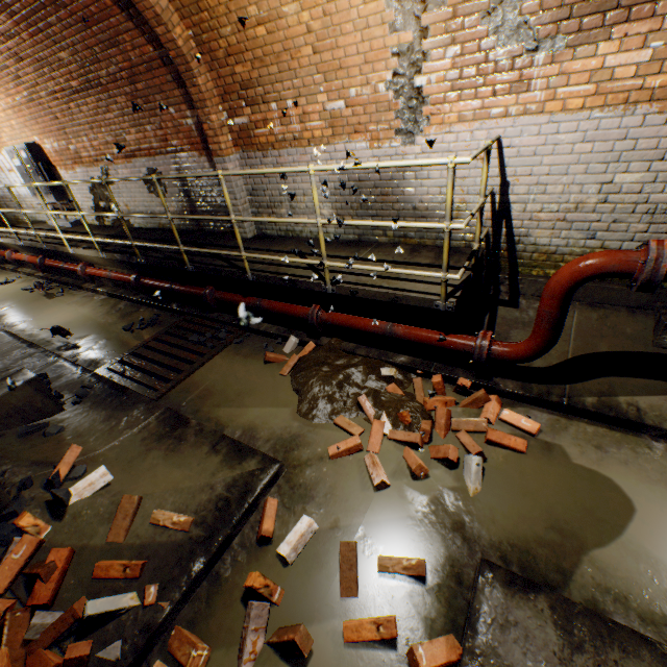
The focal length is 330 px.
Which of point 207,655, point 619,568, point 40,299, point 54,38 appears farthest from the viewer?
point 40,299

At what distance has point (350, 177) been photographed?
450 cm

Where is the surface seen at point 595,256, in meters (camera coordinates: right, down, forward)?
(1.96, -0.57, 2.49)

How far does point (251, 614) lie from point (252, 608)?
3 centimetres

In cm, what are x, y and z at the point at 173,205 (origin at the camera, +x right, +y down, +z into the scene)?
(-320, -255, 667)

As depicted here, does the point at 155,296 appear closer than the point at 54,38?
Yes

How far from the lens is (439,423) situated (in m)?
3.18

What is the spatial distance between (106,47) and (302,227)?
3832mm

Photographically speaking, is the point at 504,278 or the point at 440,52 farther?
the point at 504,278

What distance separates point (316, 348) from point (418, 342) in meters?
1.40

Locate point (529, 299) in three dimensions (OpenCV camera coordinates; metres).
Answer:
(2.36, -0.41, 4.00)

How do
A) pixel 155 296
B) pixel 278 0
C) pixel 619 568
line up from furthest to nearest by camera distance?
pixel 278 0, pixel 619 568, pixel 155 296

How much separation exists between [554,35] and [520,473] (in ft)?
12.2

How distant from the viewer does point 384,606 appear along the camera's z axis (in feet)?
6.97

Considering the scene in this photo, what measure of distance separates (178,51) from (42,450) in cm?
492

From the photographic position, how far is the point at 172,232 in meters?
6.84

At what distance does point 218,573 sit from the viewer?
2398mm

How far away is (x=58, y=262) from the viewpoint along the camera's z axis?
7.81 metres

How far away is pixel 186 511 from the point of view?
8.73ft

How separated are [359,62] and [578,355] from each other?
396 centimetres

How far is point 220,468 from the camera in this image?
2.97 m

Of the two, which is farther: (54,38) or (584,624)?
(54,38)

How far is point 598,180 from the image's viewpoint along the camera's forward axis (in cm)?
326
